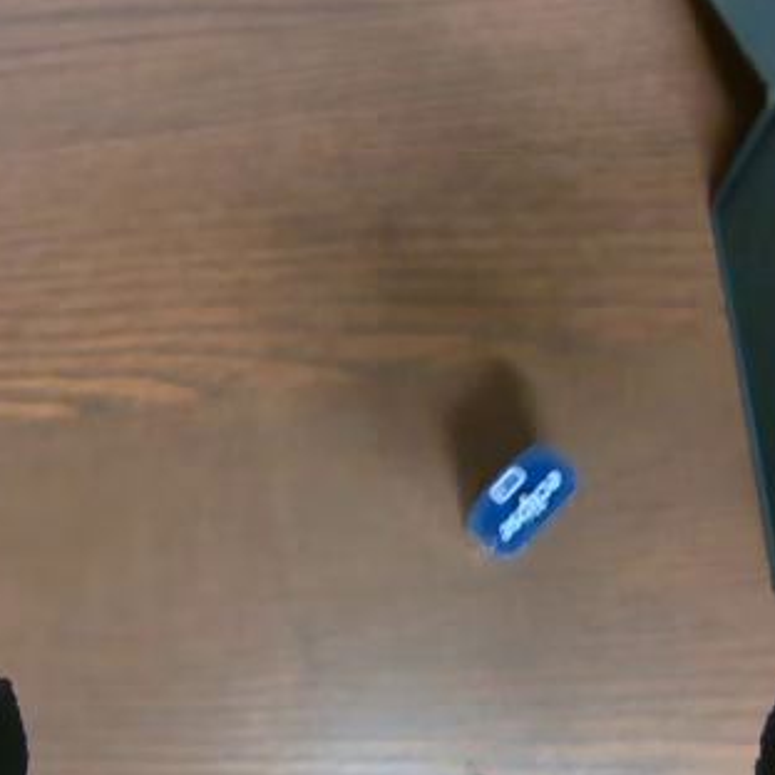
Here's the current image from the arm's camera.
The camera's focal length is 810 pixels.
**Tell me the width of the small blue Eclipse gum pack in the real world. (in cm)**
2.2 centimetres.

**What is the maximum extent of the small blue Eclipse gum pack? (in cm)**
3.9 centimetres.

